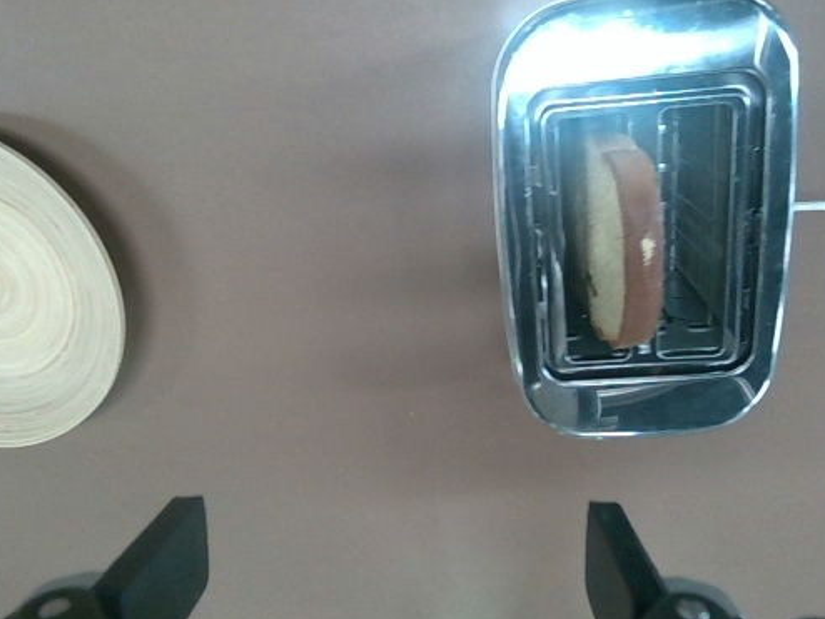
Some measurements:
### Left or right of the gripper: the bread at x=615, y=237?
right

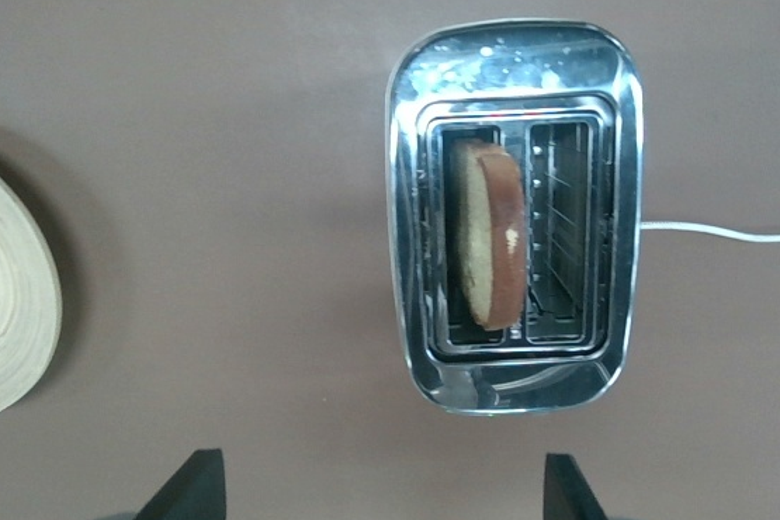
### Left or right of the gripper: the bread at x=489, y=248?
right

